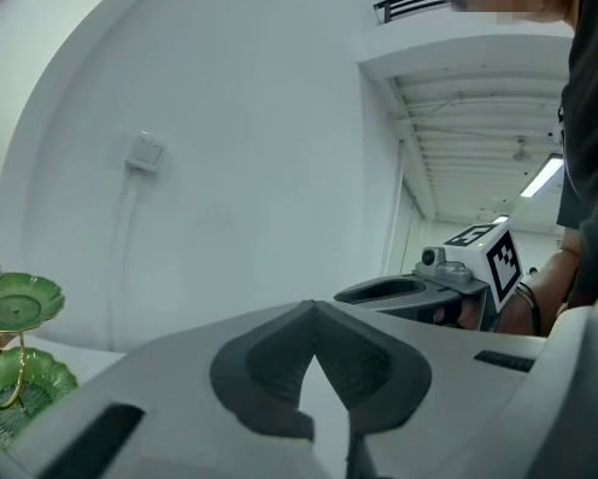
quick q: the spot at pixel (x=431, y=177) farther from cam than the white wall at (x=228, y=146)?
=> Yes.
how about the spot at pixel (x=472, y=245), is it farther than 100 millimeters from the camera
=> Yes.
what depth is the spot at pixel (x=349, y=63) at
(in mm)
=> Approx. 828 millimeters.
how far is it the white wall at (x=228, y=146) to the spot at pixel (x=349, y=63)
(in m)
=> Approx. 1.054 meters.
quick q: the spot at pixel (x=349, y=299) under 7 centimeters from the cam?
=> No.
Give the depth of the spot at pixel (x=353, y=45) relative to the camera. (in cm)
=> Approx. 83.3 centimeters.
